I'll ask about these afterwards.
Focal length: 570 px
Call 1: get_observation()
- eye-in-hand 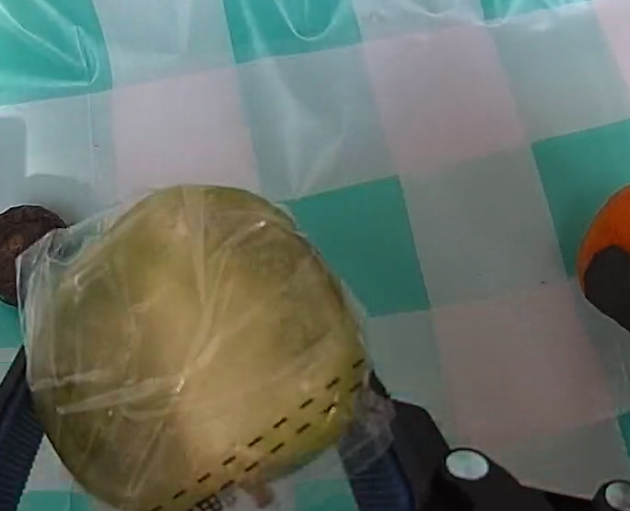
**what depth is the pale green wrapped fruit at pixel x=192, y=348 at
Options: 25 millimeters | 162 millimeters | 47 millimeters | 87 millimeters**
87 millimeters

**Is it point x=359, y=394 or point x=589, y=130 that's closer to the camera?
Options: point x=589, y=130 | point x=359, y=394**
point x=359, y=394

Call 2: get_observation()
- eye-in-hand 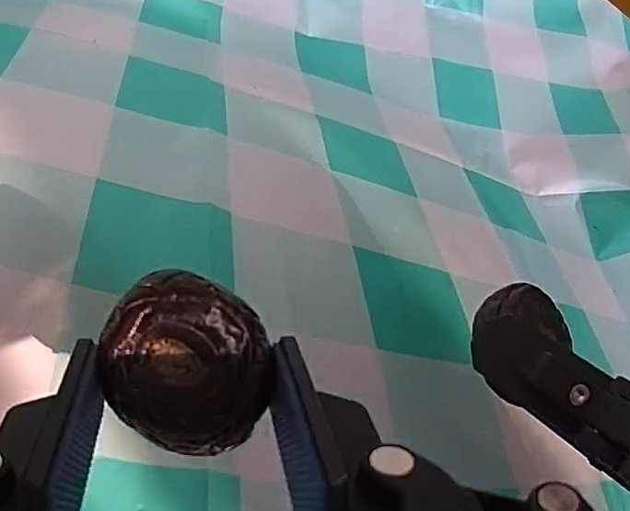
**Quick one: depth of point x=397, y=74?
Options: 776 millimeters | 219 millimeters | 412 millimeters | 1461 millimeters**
412 millimeters

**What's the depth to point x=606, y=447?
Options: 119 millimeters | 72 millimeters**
119 millimeters

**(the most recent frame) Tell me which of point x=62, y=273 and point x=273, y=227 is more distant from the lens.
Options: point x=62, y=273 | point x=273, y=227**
point x=273, y=227

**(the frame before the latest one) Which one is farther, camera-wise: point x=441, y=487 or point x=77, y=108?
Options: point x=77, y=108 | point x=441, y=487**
point x=77, y=108

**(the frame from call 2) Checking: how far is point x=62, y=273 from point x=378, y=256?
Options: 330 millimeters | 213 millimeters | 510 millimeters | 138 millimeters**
138 millimeters

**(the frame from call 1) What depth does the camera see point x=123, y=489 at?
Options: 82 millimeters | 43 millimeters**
82 millimeters

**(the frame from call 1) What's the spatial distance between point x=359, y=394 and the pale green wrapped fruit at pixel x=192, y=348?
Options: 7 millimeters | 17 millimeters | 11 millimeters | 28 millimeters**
28 millimeters

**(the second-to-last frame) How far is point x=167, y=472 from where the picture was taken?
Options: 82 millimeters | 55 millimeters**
82 millimeters

